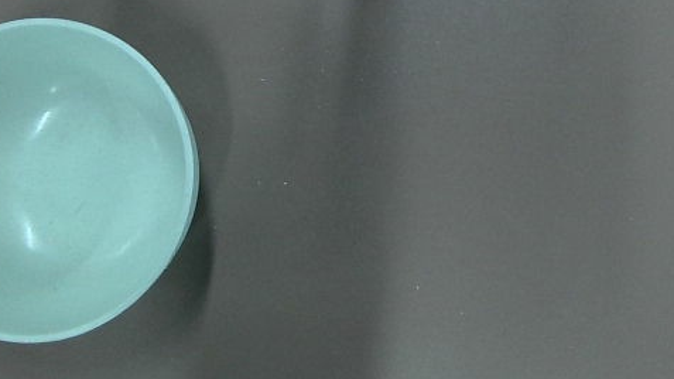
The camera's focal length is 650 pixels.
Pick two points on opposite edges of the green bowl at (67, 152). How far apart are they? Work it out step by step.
Real size ≈ 13.8 cm
Edge pixels: (65, 20), (65, 337)
Apparent size = 337 - 20 = 317 px
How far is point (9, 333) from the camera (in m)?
0.284
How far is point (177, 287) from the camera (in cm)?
32.5
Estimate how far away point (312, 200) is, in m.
0.325
